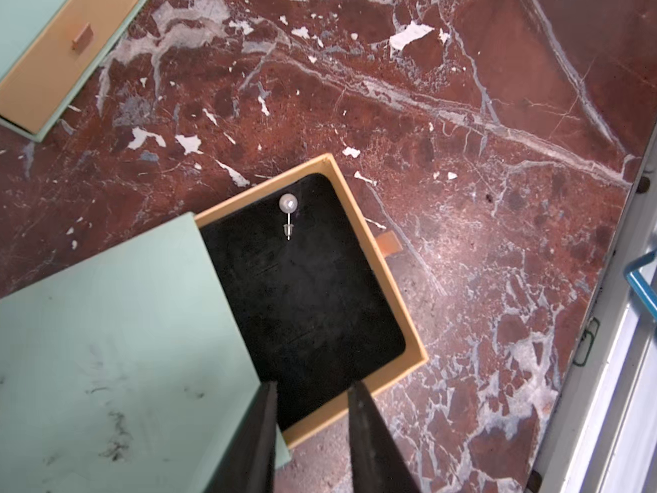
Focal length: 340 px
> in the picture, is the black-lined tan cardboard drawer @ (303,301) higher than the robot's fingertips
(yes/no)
yes
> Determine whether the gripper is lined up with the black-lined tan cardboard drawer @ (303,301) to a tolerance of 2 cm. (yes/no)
yes
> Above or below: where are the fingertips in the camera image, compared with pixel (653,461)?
above
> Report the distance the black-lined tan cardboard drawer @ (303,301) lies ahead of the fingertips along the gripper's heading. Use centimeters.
4.8
